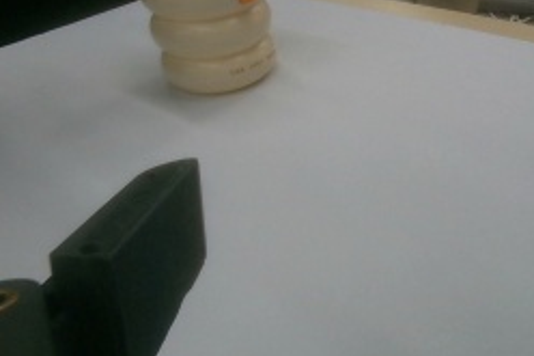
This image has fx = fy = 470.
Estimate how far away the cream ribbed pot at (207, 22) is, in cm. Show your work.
Actual size ≈ 9.6 cm
Edge pixels: (151, 29), (269, 14)
Size in pixels = √((269 − 151)² + (29 − 14)²) = 119 px
Depth = focal length × actual size / size in pixels = 470 × 9.6 / 119 = 37.9 cm
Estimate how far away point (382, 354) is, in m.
0.203
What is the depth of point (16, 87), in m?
0.431
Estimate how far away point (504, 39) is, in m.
0.458
